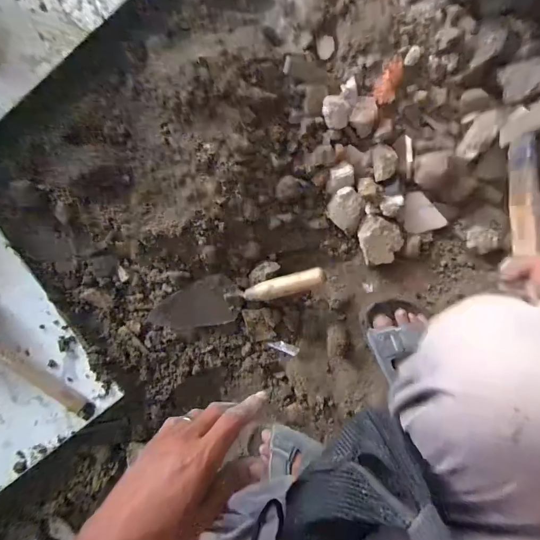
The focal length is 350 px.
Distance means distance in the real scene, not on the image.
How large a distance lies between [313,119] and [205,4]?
0.270 meters

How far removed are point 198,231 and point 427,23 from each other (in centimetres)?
47.2

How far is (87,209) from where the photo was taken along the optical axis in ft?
1.996

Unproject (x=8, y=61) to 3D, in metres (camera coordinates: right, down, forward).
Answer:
(-0.440, -0.350, 0.590)

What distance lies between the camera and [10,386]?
0.606 meters

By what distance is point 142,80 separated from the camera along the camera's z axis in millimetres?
596

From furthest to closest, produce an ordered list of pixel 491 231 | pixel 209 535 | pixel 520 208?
pixel 491 231, pixel 520 208, pixel 209 535

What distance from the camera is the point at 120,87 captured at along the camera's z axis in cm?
60.3

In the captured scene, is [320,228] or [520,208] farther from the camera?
[320,228]

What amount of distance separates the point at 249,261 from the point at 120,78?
15.02 inches

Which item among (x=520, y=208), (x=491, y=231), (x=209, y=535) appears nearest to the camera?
(x=209, y=535)

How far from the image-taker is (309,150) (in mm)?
577

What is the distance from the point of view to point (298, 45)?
1.929ft

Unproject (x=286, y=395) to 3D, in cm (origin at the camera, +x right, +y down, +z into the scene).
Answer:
(3.0, 23.1, 62.4)

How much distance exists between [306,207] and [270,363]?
286 millimetres

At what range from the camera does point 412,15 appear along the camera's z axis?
21.53 inches

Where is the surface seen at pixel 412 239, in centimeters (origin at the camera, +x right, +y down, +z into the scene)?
(24.2, -5.1, 59.8)

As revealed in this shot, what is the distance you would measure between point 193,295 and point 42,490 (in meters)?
0.469

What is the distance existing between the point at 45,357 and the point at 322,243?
518mm

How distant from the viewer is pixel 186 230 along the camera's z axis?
57.3 cm

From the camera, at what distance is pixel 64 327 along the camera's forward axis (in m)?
0.582

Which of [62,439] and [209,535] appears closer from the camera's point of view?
[209,535]

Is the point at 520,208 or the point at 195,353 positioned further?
the point at 195,353
